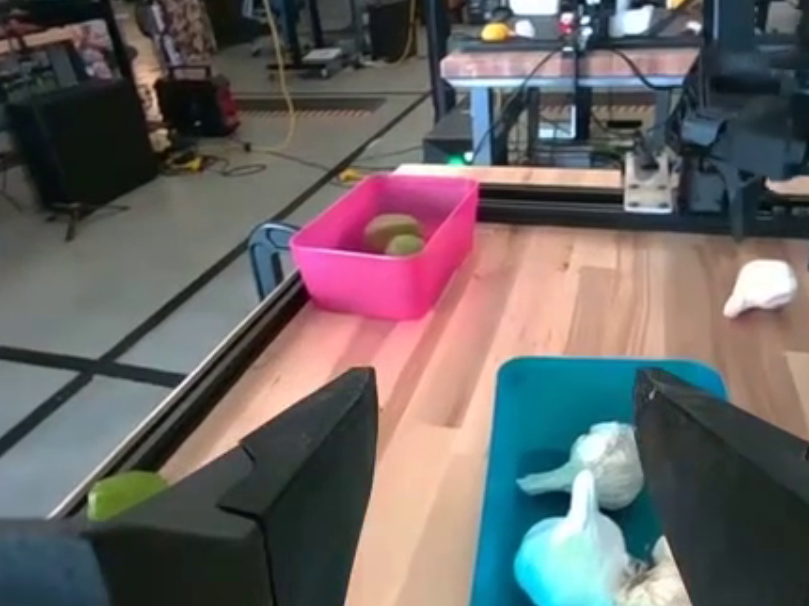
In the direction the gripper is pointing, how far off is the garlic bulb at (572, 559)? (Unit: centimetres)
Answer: 11.9
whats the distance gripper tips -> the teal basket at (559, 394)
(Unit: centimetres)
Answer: 27.1
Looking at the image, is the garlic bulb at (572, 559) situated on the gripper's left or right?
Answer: right
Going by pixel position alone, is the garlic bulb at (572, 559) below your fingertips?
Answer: yes
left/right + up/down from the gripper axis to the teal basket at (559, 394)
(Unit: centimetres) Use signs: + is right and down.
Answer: 5.1, 13.0
